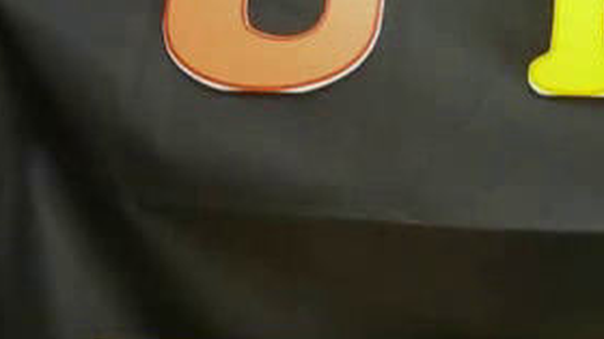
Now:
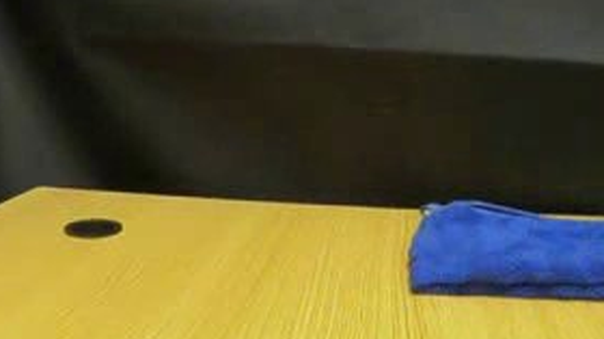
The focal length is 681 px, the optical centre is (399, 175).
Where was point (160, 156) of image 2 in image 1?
[215, 317]
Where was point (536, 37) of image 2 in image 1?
[574, 208]
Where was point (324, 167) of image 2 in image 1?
[379, 328]
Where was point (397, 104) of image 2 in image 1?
[448, 272]
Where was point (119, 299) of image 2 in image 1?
out of view
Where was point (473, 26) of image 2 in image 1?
[517, 199]
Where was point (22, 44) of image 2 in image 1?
[74, 197]
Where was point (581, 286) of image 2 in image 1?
out of view
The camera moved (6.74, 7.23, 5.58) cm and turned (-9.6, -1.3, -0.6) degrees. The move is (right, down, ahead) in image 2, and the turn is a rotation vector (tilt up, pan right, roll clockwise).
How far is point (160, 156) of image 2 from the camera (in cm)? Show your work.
Same point in image 1: (215, 317)
Lens distortion: too large to triangulate
Depth by eye ≈ 68.4 cm
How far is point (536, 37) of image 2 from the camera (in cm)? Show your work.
Same point in image 1: (574, 208)
Lens distortion: too large to triangulate
Depth by eye ≈ 61.9 cm
